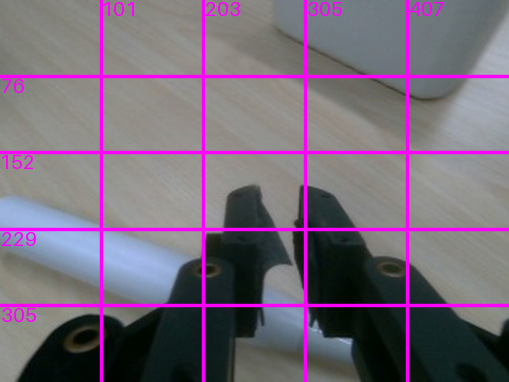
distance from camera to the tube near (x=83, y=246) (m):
0.145
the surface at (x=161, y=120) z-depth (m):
0.216
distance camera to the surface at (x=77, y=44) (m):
0.263
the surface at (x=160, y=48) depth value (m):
0.257
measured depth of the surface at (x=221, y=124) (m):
0.213
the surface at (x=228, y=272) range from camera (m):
0.069
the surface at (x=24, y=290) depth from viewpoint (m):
0.157
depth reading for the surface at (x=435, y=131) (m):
0.206
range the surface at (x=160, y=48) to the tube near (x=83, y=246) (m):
0.171
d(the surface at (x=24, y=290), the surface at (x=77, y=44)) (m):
0.195
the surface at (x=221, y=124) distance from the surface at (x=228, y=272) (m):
0.155
